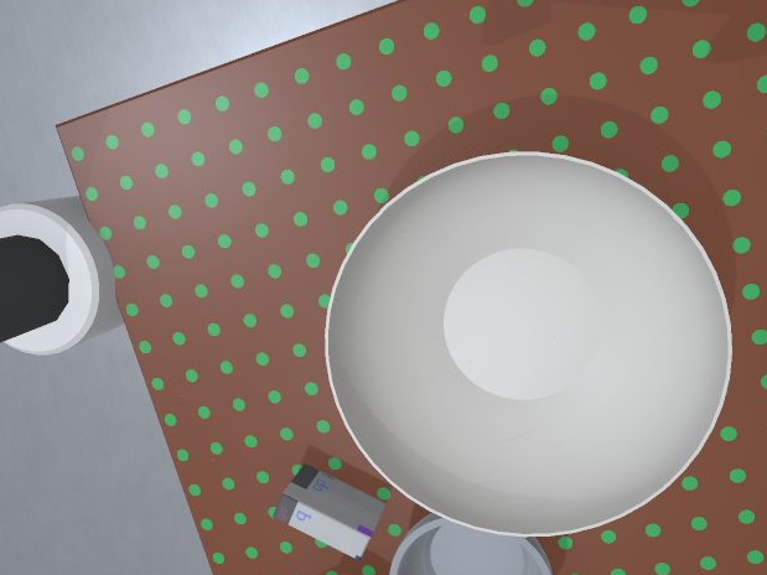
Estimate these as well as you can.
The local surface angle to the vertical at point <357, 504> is 0°.
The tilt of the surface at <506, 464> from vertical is 48°.
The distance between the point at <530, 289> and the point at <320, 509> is 6 in.
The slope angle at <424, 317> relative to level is 29°.
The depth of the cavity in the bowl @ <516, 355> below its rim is 2 in.
